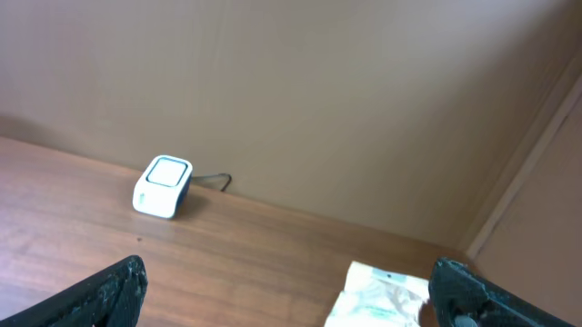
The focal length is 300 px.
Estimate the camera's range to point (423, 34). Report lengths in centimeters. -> 62.0 centimeters
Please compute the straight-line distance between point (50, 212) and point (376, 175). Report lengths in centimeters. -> 70.7 centimeters
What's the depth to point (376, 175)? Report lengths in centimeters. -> 74.8 centimeters
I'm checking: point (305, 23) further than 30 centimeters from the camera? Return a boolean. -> True
